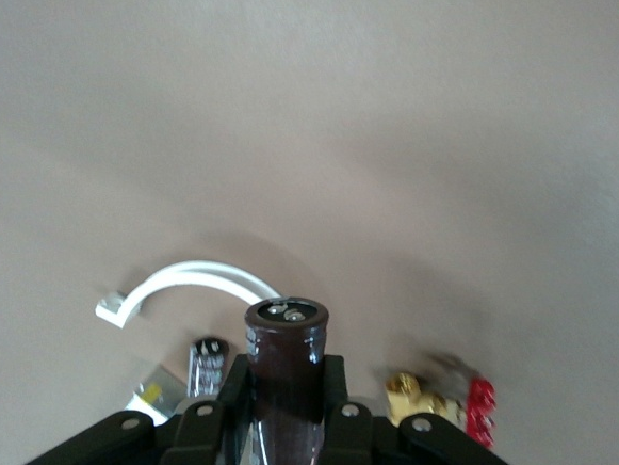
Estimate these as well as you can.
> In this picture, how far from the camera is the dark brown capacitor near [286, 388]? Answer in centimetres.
Around 13.7 centimetres.
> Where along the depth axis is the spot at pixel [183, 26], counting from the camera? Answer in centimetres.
That's 26.9 centimetres.
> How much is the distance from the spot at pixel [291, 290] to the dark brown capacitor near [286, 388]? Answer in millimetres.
About 175 millimetres, straight-line.
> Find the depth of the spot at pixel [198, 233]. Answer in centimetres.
Roughly 31.4 centimetres from the viewpoint.
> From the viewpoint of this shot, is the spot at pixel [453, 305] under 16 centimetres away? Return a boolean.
false
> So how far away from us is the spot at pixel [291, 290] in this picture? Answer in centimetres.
It's roughly 31.2 centimetres from the lens.
